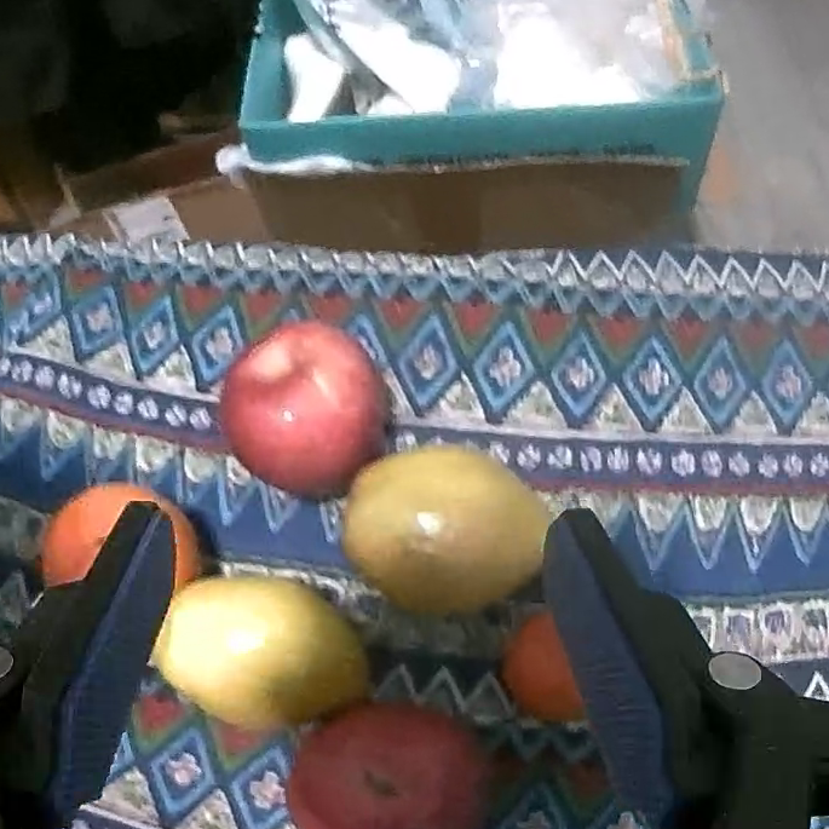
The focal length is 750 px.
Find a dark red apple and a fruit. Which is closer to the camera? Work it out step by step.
Dark red apple: pixel (386, 783), depth ≈ 21.4 cm
Fruit: pixel (306, 401), depth ≈ 29.2 cm
Compare the depths: 21.4 < 29.2
Closer: dark red apple
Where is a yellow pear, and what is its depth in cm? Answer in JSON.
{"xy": [259, 652], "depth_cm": 24.2}
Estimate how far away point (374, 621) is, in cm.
30.3
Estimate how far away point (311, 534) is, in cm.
32.8
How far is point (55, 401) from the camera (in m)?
0.360
